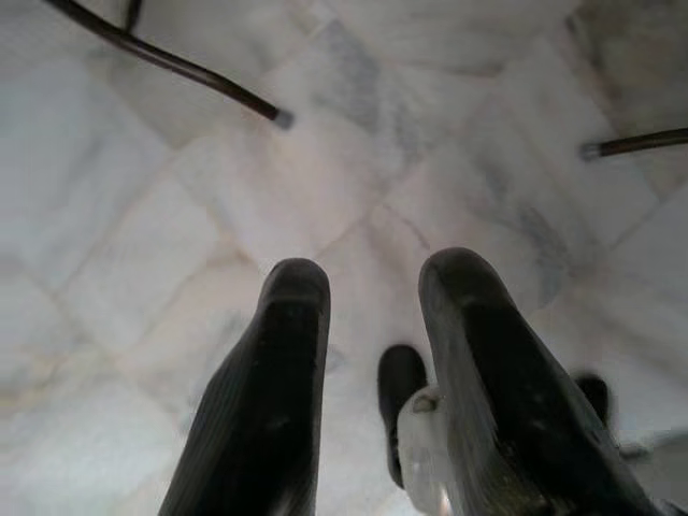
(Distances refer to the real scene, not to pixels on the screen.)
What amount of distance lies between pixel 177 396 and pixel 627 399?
66.0 centimetres

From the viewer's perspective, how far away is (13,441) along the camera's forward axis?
2.122 ft

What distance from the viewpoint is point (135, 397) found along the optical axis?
64.9 cm

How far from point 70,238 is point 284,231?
33.6 cm

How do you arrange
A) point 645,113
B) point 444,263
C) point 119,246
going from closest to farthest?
point 444,263 → point 119,246 → point 645,113

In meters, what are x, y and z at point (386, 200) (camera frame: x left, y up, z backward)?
(-0.057, 0.088, -0.673)

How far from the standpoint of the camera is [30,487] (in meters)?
0.640

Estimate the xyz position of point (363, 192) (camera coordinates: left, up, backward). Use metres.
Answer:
(-0.023, 0.099, -0.675)

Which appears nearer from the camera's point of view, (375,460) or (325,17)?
(375,460)

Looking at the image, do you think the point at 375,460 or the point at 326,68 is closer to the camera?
the point at 375,460

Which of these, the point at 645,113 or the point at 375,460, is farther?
the point at 645,113

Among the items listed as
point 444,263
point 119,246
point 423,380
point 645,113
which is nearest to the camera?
point 444,263

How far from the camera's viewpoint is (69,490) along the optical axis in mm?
638

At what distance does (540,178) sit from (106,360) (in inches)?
28.13

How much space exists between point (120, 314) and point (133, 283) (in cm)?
5.0

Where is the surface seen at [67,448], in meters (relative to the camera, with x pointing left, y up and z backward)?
(0.417, -0.283, -0.644)

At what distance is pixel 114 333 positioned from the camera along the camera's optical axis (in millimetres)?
659

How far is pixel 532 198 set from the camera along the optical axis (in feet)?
2.198

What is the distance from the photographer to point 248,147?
68.5 centimetres

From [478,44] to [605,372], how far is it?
554 millimetres

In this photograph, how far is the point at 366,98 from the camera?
2.274ft

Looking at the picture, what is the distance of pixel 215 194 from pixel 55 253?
0.266 meters

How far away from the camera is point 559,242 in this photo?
2.169 ft
